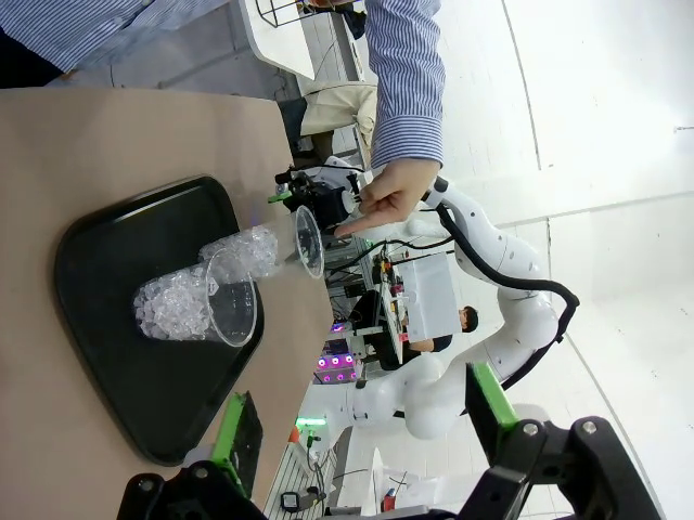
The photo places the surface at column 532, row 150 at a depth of three hundred fifty centimetres.
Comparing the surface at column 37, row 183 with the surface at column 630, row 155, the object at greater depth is the surface at column 630, row 155.
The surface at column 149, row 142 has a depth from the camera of forty centimetres.
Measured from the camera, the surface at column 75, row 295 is twenty-eight centimetres away.
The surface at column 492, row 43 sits three hundred eighteen centimetres from the camera.
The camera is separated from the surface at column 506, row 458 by nine centimetres.
